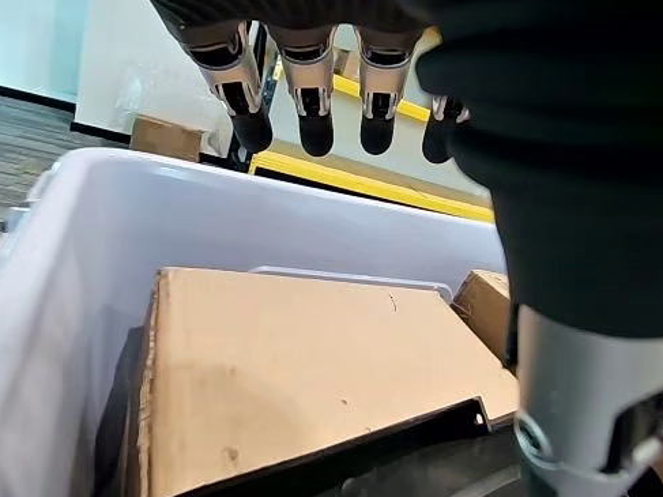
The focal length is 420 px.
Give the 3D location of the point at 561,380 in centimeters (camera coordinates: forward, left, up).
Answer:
(6.4, -3.5, -2.0)

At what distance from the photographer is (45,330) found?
0.158 meters

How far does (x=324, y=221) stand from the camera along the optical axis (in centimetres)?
33.3

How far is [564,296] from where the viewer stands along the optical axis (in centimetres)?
5.9

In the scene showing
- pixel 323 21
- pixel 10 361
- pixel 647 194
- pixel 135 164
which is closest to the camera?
pixel 647 194

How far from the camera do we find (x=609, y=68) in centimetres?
4.6

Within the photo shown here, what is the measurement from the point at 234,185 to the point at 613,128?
275 millimetres

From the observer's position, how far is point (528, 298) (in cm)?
6.4

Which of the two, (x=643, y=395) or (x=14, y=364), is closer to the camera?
(x=643, y=395)

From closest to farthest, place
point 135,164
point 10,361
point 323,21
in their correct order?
1. point 323,21
2. point 10,361
3. point 135,164

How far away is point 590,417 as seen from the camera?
2.52 inches

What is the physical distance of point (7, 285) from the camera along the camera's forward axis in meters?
0.153

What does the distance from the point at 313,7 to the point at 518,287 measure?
0.070 meters

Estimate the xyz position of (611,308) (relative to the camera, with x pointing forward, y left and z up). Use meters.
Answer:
(0.056, -0.037, -0.008)

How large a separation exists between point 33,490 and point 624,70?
7.27 inches

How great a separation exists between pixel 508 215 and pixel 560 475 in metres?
0.046

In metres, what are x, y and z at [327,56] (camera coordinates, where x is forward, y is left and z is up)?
(0.168, 0.002, 0.074)

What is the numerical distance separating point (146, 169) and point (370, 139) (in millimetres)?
157

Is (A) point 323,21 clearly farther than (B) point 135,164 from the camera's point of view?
No

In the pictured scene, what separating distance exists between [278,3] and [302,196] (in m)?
0.230

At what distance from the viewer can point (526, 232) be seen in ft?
0.194

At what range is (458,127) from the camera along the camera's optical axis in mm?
66

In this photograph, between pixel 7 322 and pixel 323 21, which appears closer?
pixel 323 21
